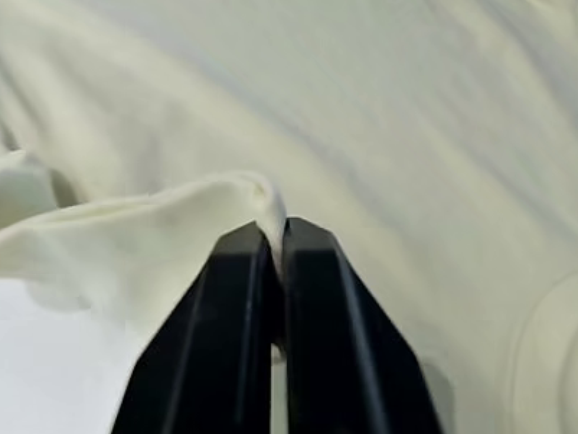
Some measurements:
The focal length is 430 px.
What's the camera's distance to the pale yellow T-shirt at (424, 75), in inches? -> 9.4 in
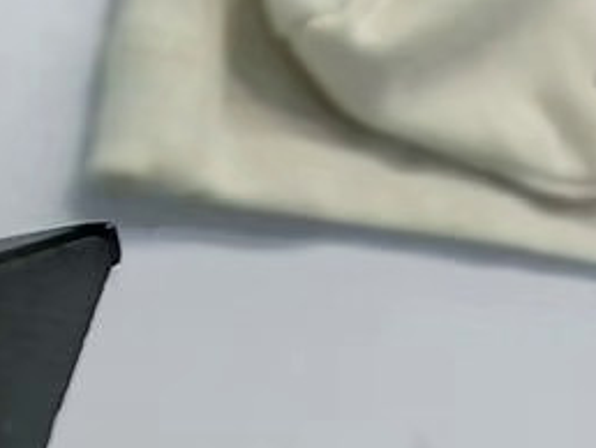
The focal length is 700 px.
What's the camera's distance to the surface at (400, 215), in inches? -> 5.0 in
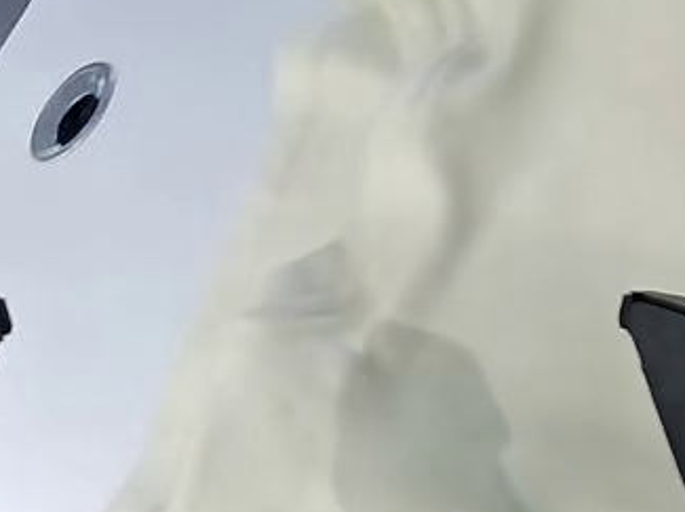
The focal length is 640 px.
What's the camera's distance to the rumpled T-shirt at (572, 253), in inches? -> 5.8 in
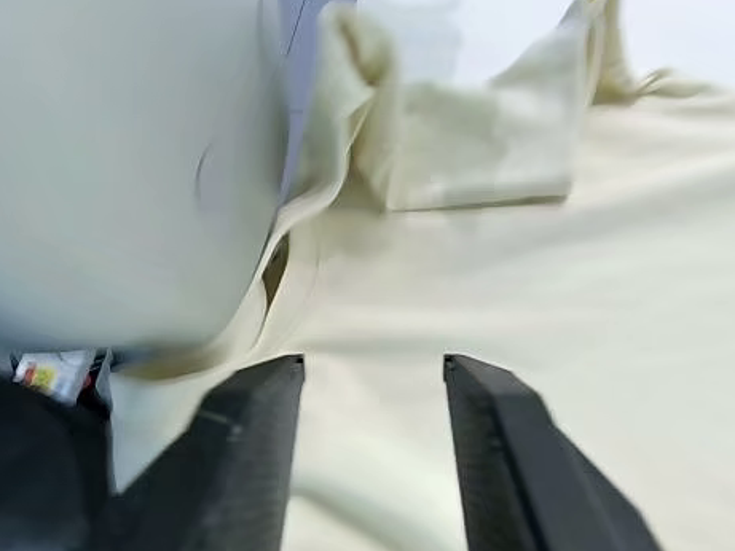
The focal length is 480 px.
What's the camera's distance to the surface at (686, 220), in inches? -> 9.0 in
